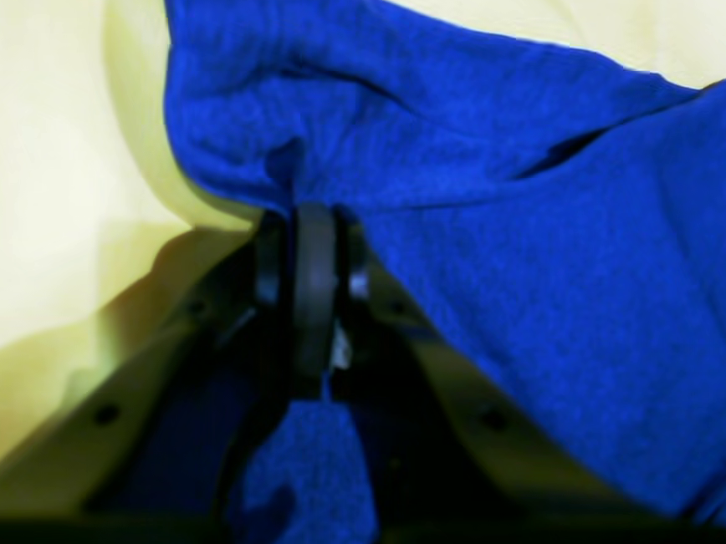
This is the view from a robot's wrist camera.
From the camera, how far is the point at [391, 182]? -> Roughly 14.6cm.
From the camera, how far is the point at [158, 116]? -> Roughly 10.5cm.
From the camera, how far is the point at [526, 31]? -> Roughly 19.2cm.
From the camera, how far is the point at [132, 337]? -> Roughly 10.6cm.
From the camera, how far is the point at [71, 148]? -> Roughly 9.1cm.
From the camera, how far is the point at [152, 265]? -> Roughly 10.7cm.
